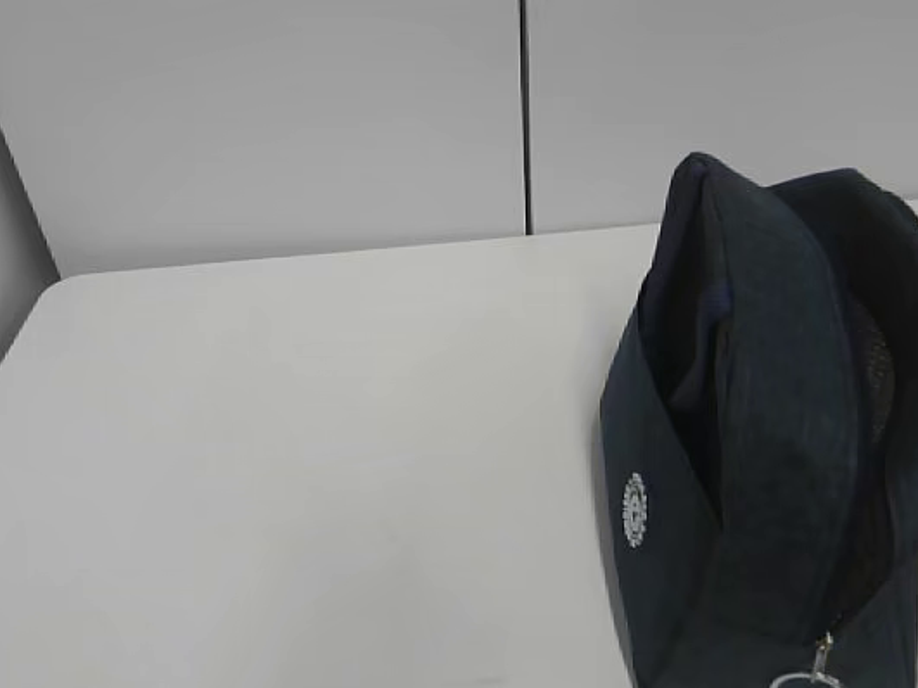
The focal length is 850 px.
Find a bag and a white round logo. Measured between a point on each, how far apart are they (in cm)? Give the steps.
Bag: at (804, 410), depth ≈ 29.5 cm
White round logo: at (635, 502), depth ≈ 39.8 cm
Offset across the image ≈ 6.4 cm
Depth offset = 39.8 − 29.5 = 10.3 cm
Distance = √(offset across the image² + depth offset²) = √(6.4² + 10.3²) = 12.1 cm
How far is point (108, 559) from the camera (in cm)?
46.3
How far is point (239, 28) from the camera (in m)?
0.603
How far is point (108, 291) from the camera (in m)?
0.692
